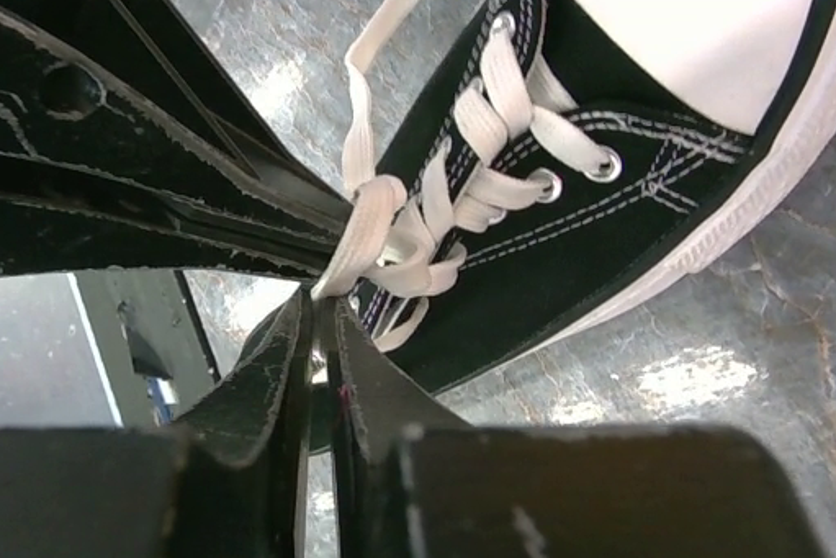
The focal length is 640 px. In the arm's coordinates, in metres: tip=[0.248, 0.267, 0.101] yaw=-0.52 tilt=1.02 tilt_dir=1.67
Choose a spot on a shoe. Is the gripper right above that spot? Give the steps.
Shoe: pixel (648, 81)
Going straight down, the gripper lands at: (454, 280)
Error right in the picture: about 0.056 m
Error up in the picture: about 0.053 m
Picture right, in the arm's axes = (cos(yaw), sin(yaw)) = (cos(-0.52), sin(-0.52)) = (0.868, -0.497)
Picture up, in the arm's axes = (-sin(yaw), cos(yaw)) = (0.497, 0.868)
Move = error right * picture right + error up * picture up = 0.056 * (0.868, -0.497) + 0.053 * (0.497, 0.868) = (0.075, 0.018) m
Goal = tip + move = (0.248, 0.267) + (0.075, 0.018) = (0.323, 0.285) m
Length of the move = sqrt(0.075^2 + 0.018^2) = 0.077 m
Lined up (within 0.02 m)? 0.077 >= 0.02, so no
